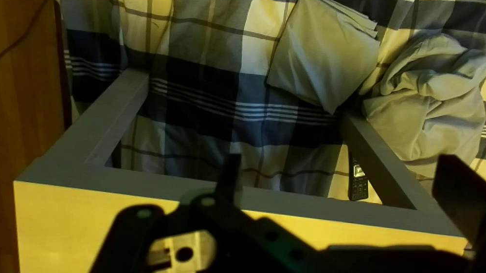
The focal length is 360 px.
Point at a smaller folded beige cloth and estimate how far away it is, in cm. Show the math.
Position in the image: (327, 51)
Endpoints: (304, 100), (348, 8)
Size in the image = √((348 - 304)² + (100 - 8)²) = 102 px
Actual size ≈ 20.1 cm
Depth = focal length × actual size / size in the image = 360 × 20.1 / 102 = 70.9 cm
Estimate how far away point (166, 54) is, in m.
0.699
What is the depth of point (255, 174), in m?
0.812
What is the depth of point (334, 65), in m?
0.739
